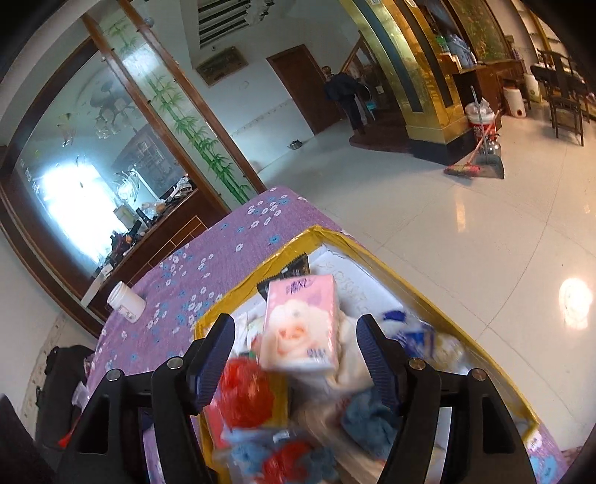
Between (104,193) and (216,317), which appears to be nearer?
(216,317)

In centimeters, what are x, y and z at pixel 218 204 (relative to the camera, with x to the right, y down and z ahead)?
(-42.5, -29.3, 121.9)

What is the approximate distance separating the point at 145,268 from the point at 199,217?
46.3 cm

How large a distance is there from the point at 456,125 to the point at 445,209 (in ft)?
2.94

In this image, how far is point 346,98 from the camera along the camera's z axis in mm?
2337

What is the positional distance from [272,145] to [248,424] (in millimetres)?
4720

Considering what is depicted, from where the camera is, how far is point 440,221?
1214 millimetres

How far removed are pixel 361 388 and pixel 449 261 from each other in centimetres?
118.5

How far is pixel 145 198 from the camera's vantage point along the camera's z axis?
1191 millimetres

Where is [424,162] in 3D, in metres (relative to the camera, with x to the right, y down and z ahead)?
(1.206, -0.875, 1.730)

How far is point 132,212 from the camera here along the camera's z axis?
1.19 meters

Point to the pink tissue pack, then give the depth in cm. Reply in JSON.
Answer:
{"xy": [299, 328], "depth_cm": 15.9}

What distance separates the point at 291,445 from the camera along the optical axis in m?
0.12

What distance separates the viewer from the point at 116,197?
3.719ft

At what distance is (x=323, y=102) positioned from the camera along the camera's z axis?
4074 millimetres

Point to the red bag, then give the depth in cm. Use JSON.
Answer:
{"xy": [244, 389], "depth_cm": 12.9}

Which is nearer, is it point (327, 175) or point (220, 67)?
point (327, 175)

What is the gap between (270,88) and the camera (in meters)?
3.66

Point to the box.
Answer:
(428, 297)

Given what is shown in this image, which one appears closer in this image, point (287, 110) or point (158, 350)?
point (158, 350)
